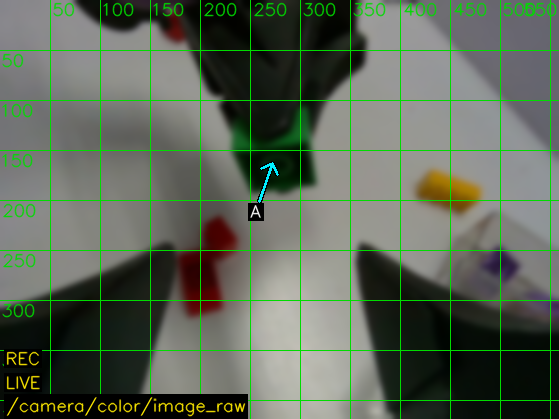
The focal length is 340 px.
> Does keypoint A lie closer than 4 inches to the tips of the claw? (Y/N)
Y
